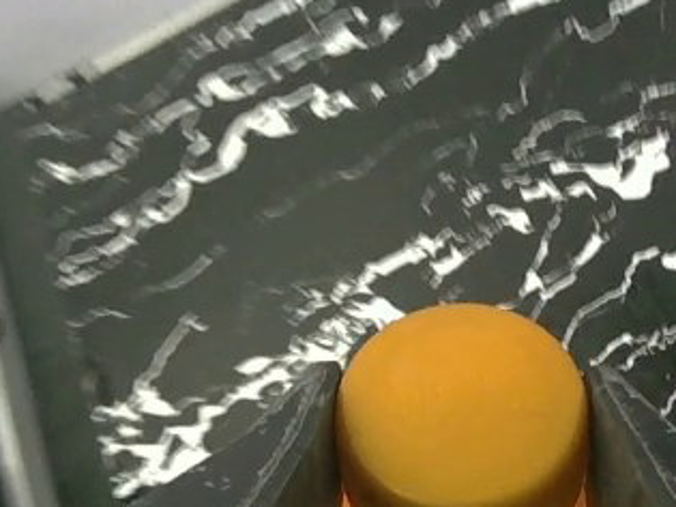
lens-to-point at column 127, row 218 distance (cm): 49
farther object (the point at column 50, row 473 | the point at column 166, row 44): point at column 166, row 44
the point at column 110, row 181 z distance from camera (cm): 50
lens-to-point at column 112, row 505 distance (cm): 41
